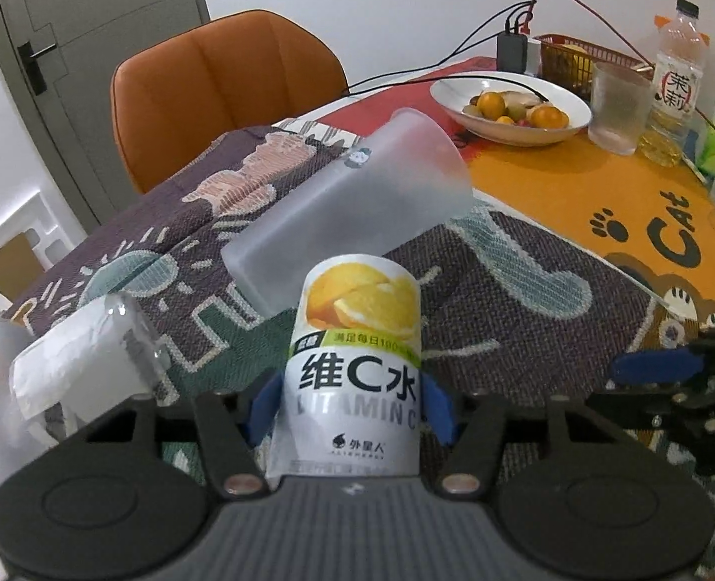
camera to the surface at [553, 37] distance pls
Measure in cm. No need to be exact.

49

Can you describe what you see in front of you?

A white container with lemons and Chinese writing on it is near my gripper, with translucent cups lying on a patterned cloth and a bowl of fruit, a bottle and a brown chair farther back.

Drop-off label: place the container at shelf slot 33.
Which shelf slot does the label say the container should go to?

The container should go to shelf slot 33.

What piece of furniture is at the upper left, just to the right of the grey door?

Chair

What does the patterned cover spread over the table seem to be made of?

Woven fabric

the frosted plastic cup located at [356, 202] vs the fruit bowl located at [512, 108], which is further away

fruit bowl

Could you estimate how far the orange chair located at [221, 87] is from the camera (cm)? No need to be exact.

60

